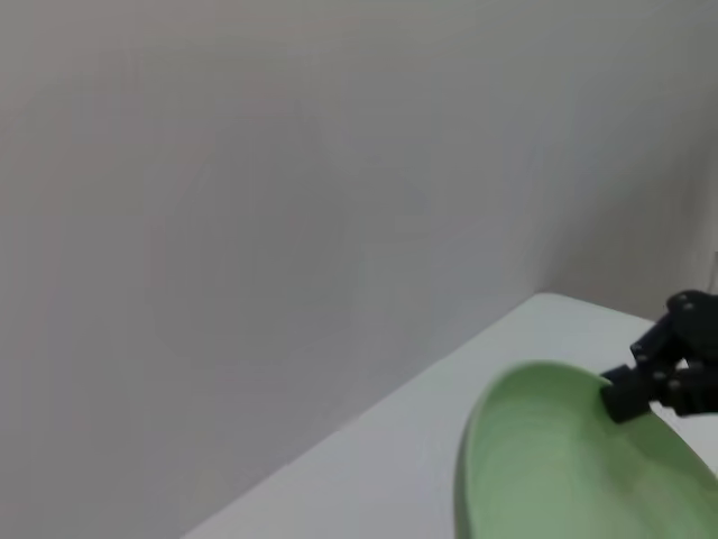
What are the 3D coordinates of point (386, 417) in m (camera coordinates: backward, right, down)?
(-0.601, 0.031, 0.127)

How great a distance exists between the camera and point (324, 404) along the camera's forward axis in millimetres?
560

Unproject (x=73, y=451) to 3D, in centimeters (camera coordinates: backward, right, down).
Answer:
(-40.4, -16.3, 10.5)

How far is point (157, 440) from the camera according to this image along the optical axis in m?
0.446

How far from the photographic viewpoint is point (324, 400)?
55.8cm

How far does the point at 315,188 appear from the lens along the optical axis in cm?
47.9

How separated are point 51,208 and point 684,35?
0.802 m

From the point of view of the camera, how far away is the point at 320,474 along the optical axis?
540 mm

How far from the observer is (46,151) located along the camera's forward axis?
0.343 m

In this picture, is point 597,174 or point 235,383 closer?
point 235,383

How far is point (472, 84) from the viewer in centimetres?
57.3

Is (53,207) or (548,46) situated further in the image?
(548,46)

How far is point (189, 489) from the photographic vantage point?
1.575 ft

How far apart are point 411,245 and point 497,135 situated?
0.137 meters

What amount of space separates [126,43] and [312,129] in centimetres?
14.0

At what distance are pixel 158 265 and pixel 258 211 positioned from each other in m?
0.077

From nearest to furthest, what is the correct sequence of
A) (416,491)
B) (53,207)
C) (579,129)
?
(53,207) < (416,491) < (579,129)

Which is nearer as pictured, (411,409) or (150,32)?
(150,32)

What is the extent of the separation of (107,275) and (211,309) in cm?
7.8

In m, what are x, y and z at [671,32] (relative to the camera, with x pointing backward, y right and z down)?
(-0.822, 0.381, -0.287)

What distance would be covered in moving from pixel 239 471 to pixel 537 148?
0.415 m

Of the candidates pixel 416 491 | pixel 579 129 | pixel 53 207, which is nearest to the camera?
pixel 53 207

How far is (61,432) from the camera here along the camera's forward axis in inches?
15.51
